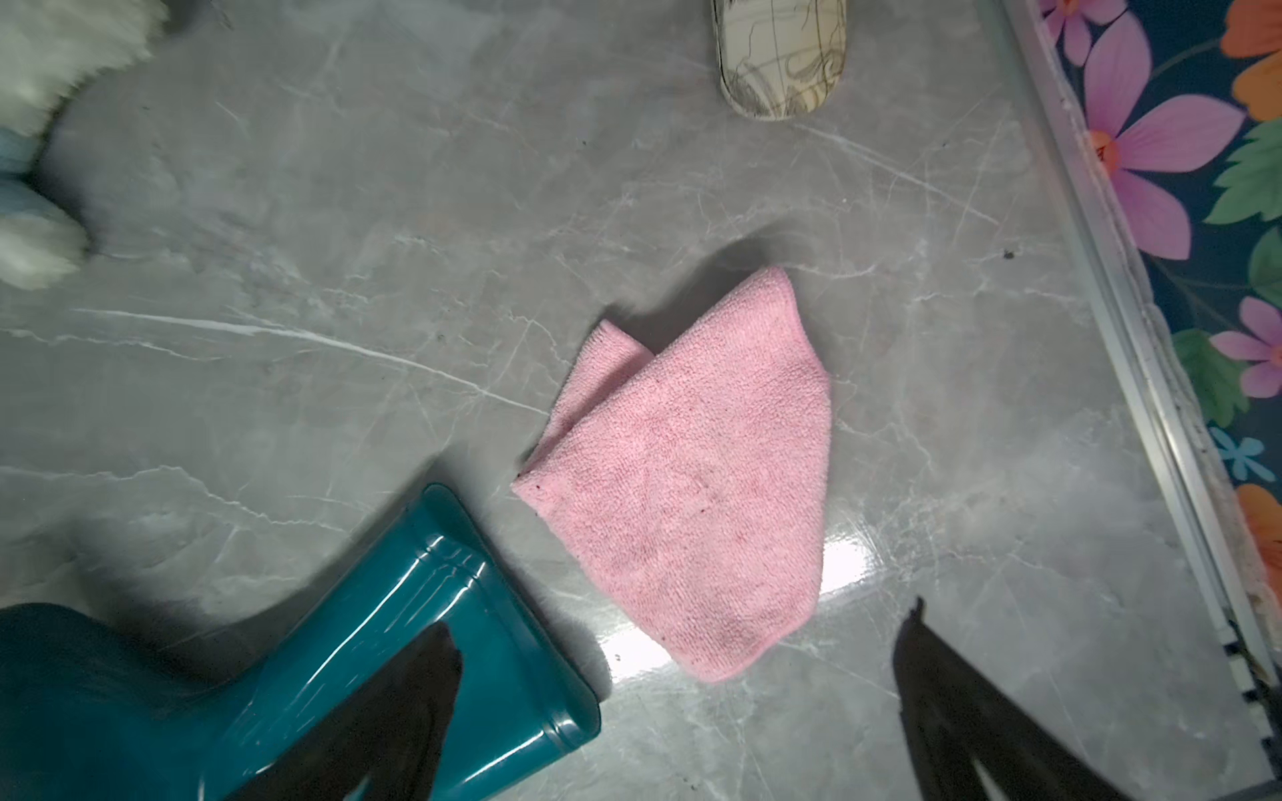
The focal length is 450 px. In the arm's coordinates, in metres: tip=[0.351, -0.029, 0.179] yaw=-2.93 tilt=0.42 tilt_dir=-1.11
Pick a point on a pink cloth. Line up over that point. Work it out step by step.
Pink cloth: at (674, 476)
Spot straight below the gripper: (689, 481)
Error right in the image ≈ -0.008 m
Error up in the image ≈ 0.002 m
Image right, in the arm's axes = (cos(yaw), sin(yaw)) = (cos(-2.93), sin(-2.93)) = (-0.978, -0.210)
Image up, in the arm's axes = (-sin(yaw), cos(yaw)) = (0.210, -0.978)
Move = error right · image right + error up · image up = -0.008 · (-0.978, -0.210) + 0.002 · (0.210, -0.978) = (0.008, 0.000) m
New position = tip + move = (0.351, -0.029) + (0.008, 0.000) = (0.359, -0.029) m
Distance to move = √(0.008² + 0.000²) = 0.008 m
Already lined up (within 0.02 m)? 0.008 < 0.02, so yes
